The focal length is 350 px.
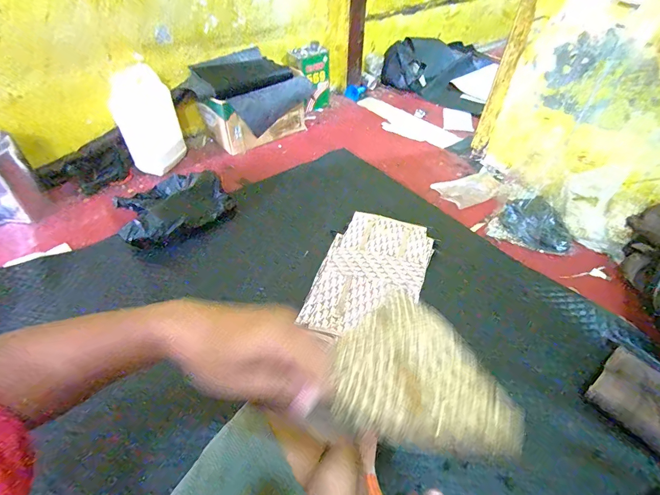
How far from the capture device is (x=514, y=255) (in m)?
1.069

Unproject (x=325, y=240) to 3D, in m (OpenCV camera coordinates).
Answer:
(-0.015, -0.024, 1.115)

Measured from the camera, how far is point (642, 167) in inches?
40.82

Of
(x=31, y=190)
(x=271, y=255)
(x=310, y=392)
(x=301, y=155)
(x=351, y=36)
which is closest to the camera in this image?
(x=310, y=392)

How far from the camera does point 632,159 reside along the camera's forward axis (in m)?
1.044

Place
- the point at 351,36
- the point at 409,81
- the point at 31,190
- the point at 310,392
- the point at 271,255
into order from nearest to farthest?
1. the point at 310,392
2. the point at 271,255
3. the point at 31,190
4. the point at 351,36
5. the point at 409,81

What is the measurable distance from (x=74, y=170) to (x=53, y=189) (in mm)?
95

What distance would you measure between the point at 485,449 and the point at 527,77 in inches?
44.03

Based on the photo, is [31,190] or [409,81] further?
[409,81]

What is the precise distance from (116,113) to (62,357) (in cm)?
117.8

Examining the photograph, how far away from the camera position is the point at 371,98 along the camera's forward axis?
189.4 cm

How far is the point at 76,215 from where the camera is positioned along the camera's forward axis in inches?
43.41

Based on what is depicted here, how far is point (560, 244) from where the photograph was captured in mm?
1063

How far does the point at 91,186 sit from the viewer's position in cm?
129.1

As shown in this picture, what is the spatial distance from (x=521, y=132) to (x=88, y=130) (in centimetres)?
163.3

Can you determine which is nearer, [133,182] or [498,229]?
[498,229]

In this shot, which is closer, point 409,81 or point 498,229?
point 498,229

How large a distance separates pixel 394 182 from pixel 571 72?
60.4cm

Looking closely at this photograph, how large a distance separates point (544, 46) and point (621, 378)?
95.5cm

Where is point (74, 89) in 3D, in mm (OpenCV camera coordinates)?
(-923, -573, 1259)

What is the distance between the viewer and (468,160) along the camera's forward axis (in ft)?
4.630

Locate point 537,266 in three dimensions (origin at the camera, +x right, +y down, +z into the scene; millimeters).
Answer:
(626, 56, 1054)

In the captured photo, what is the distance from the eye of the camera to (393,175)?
4.925ft
